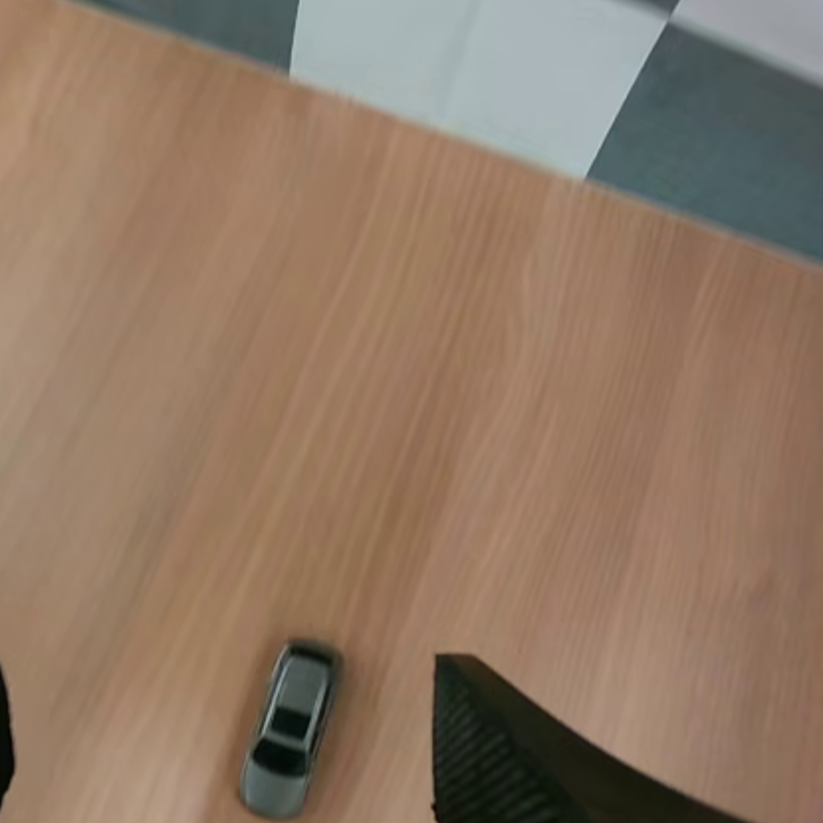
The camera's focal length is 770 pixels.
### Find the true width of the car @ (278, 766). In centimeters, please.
2.5 centimeters

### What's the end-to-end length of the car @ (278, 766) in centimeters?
6.7 centimeters

